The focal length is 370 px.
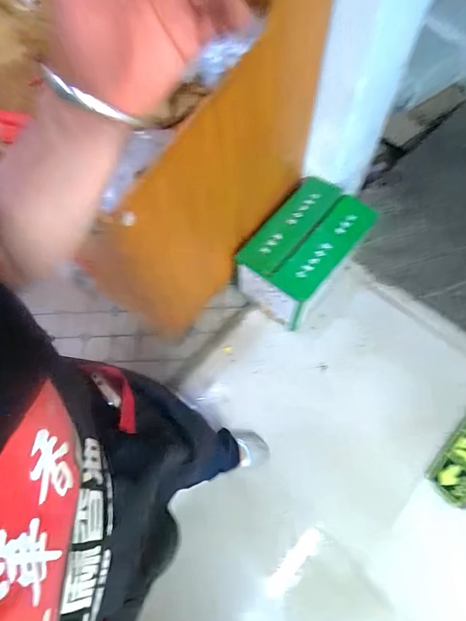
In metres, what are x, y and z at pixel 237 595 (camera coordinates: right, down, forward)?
(0.015, 0.895, 1.175)

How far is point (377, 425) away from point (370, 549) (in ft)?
1.197

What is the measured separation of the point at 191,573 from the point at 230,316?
0.864 metres

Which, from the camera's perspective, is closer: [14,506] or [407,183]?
[14,506]

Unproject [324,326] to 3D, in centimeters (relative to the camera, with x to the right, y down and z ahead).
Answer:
(33.7, 6.0, 138.2)

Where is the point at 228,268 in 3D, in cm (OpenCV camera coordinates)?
(-1.5, -15.1, 133.8)

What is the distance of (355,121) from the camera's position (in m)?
1.251

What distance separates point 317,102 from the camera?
1207 mm

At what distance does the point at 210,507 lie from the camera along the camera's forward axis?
4.264 feet

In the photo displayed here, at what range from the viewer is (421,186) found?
1712 millimetres

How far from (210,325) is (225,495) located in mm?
600

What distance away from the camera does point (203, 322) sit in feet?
4.643

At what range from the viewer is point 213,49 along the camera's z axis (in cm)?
77.2

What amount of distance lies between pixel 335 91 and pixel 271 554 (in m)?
1.496

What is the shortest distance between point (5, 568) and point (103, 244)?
0.982 meters

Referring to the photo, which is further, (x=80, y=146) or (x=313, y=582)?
(x=313, y=582)

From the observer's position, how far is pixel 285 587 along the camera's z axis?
1.167 metres

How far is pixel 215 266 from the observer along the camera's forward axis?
1310 mm

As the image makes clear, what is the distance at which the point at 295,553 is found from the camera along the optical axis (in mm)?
1197

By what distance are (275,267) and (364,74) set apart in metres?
0.624

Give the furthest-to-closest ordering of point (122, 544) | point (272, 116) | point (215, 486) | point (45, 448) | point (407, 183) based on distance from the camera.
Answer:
point (407, 183), point (215, 486), point (272, 116), point (122, 544), point (45, 448)

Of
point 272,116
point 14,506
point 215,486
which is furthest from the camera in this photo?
point 215,486

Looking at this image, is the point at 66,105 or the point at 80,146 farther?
the point at 80,146
